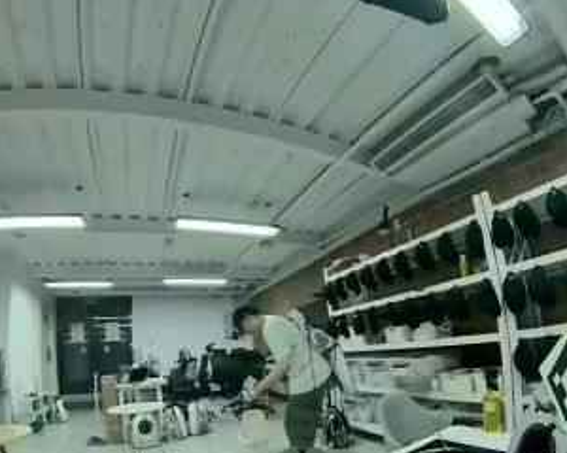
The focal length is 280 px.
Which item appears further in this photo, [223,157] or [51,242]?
[51,242]

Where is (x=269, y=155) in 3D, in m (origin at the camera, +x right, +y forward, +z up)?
(-0.144, 3.009, 0.725)

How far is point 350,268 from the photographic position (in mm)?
3109

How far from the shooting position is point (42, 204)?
3.04m

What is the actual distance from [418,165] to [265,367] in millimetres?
3998

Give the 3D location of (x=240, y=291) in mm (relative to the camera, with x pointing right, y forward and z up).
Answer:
(-860, 5586, -1272)

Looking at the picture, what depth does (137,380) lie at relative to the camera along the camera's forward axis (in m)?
3.37

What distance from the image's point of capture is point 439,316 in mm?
1980

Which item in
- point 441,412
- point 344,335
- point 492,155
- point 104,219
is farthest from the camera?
point 104,219

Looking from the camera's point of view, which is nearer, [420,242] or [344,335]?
[420,242]

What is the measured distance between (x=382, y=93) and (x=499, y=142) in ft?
3.70

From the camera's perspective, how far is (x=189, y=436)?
2950mm

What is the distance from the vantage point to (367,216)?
388.8cm

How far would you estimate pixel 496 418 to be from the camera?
457mm

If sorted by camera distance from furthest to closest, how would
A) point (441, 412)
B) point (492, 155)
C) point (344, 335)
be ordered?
point (344, 335), point (492, 155), point (441, 412)

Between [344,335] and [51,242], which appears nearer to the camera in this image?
[344,335]

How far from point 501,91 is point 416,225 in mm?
1727

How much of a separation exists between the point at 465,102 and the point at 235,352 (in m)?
4.85

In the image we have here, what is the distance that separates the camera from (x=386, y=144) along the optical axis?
2.77 meters

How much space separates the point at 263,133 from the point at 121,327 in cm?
438.1

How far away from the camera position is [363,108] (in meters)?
2.47

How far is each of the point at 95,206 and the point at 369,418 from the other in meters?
4.09

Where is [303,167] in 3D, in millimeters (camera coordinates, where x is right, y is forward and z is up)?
(213, 3234, 658)
